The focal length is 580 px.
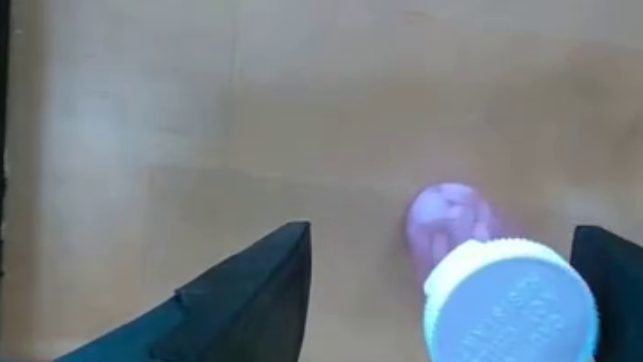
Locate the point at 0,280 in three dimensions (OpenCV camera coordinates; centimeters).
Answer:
(-7.8, 2.4, 15.5)

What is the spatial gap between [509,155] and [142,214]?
0.093 meters

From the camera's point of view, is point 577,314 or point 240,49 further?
point 240,49

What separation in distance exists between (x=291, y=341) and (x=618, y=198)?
0.326 ft

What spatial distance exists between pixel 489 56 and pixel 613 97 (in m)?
0.034

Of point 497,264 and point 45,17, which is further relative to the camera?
point 45,17

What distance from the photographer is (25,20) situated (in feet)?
0.464

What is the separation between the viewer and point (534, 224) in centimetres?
14.7

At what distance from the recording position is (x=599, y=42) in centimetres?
13.6

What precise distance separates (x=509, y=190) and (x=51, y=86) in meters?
0.114

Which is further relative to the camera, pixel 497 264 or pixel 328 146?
pixel 328 146

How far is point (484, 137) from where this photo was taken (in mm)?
143

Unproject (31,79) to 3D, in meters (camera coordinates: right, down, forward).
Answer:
(-0.067, -0.024, 0.144)

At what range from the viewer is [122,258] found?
6.05 inches

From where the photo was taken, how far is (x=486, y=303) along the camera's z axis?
0.083 meters

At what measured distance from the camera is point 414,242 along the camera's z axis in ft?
0.465

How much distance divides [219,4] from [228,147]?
34 millimetres

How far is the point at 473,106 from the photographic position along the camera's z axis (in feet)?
0.465

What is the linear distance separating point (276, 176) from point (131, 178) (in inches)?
1.38

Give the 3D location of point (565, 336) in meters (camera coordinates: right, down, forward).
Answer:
(0.036, 0.023, 0.083)

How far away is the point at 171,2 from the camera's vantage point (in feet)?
0.458
